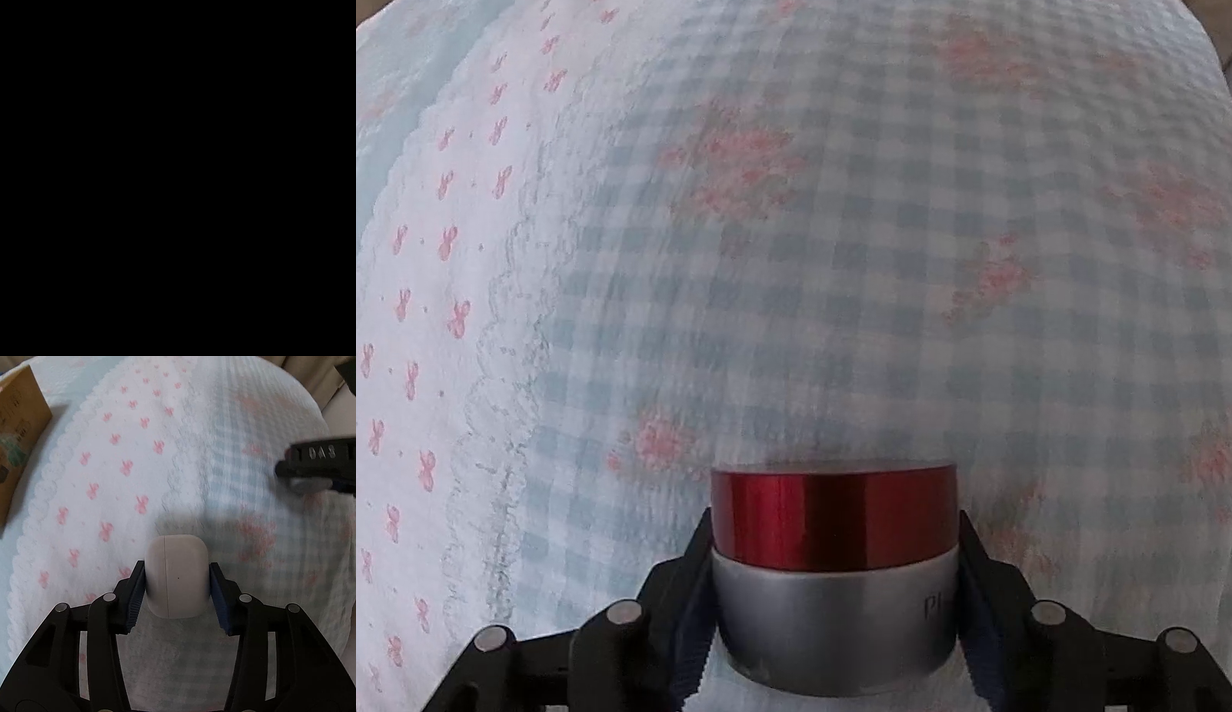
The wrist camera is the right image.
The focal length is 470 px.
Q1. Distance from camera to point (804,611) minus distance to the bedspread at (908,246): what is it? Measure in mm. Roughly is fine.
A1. -68 mm

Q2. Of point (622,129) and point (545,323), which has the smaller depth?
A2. point (545,323)

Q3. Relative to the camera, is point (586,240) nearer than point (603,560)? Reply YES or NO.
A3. NO

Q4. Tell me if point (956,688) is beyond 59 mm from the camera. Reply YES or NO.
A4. YES

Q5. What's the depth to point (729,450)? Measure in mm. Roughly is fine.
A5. 129 mm

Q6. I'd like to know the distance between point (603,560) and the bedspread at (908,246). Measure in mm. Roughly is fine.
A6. 133 mm

